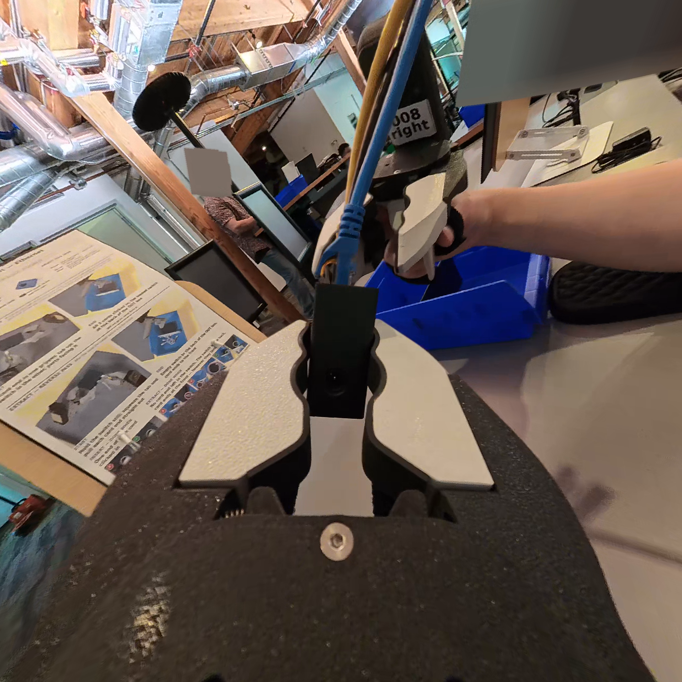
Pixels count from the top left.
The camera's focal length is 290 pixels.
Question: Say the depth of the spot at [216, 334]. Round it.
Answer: 50cm

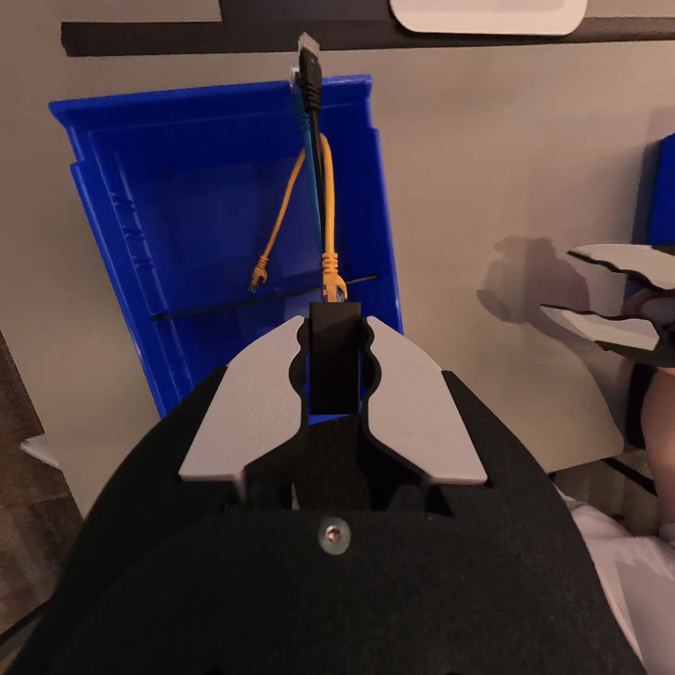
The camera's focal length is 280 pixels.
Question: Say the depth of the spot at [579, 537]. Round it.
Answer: 5cm

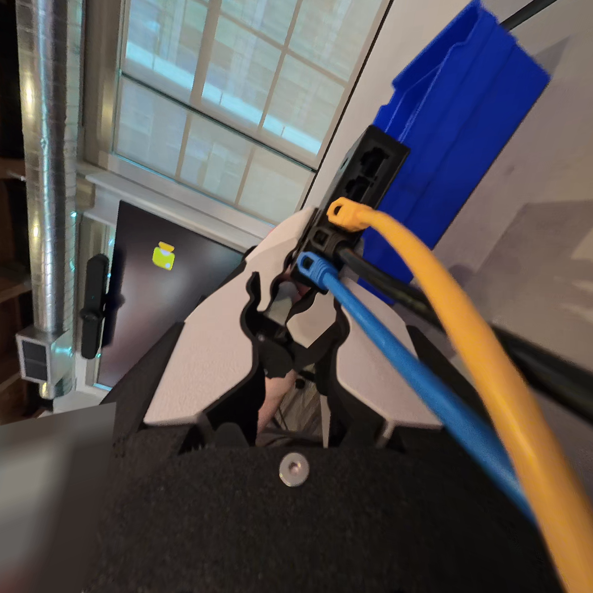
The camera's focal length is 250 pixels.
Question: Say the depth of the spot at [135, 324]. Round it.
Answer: 191cm

